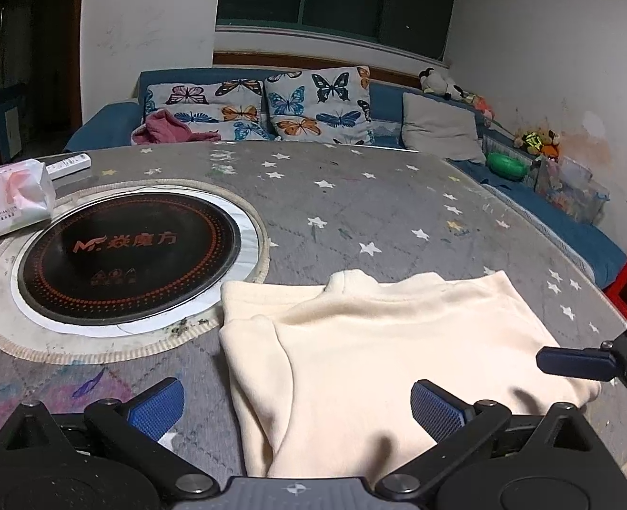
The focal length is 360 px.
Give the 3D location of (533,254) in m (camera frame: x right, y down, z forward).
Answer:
(0.314, -0.010, 0.436)

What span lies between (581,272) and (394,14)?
297.7cm

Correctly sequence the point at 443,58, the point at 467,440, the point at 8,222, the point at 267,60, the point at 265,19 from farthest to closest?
1. the point at 443,58
2. the point at 265,19
3. the point at 267,60
4. the point at 8,222
5. the point at 467,440

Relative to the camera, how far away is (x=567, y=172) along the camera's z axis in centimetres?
164.5

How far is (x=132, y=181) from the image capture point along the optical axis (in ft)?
1.464

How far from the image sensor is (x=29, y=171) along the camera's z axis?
11.93 inches

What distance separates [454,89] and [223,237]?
2.479 meters

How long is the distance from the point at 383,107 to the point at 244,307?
2137mm

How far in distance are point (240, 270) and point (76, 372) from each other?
0.541 feet

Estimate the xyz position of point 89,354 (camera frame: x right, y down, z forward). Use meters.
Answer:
(-0.156, 0.065, 0.203)

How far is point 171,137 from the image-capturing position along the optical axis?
54.50 inches

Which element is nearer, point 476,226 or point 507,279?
point 507,279

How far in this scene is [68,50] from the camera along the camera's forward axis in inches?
54.82

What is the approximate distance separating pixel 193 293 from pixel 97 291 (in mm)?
86

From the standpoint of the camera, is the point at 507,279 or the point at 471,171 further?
the point at 471,171

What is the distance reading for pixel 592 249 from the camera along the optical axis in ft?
4.459

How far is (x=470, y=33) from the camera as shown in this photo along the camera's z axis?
8.009 feet

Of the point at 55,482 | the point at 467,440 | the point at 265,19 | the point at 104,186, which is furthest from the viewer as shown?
the point at 265,19

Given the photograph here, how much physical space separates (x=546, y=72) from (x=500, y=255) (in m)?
2.403

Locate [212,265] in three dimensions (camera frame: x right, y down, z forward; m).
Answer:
(-0.091, 0.009, 0.312)

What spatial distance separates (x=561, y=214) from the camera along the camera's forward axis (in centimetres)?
163.8

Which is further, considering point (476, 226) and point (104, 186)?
point (476, 226)

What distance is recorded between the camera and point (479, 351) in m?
0.233
